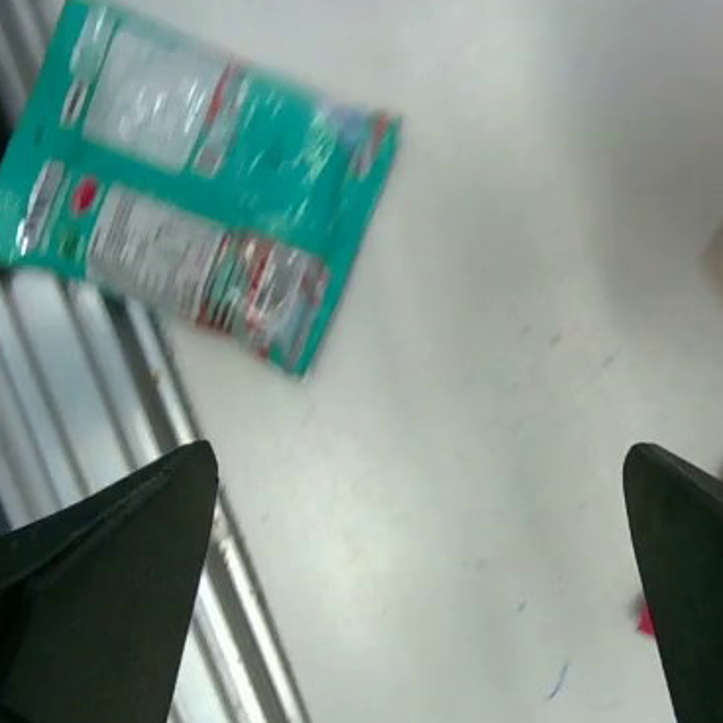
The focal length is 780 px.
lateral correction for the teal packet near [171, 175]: left by 121 mm
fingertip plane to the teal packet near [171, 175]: 223 mm
